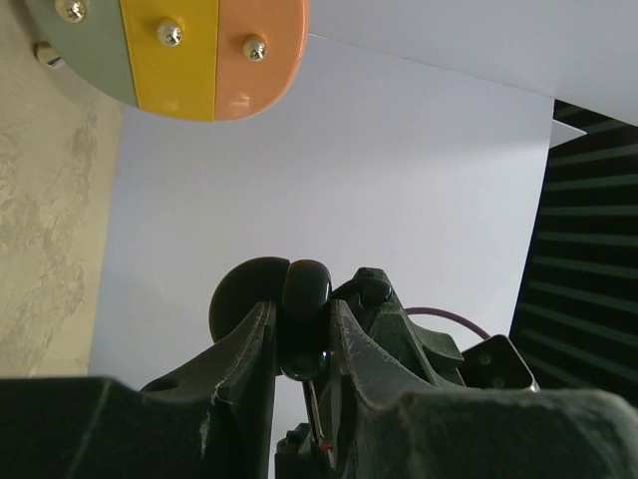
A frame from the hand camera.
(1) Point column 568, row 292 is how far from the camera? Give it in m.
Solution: 2.136
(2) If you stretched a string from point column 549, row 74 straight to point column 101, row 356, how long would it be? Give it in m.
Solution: 1.051
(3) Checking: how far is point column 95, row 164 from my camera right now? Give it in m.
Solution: 0.573
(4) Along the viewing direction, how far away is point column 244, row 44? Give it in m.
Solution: 0.349
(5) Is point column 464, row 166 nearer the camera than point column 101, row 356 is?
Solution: no
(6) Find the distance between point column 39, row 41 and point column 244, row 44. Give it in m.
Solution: 0.212
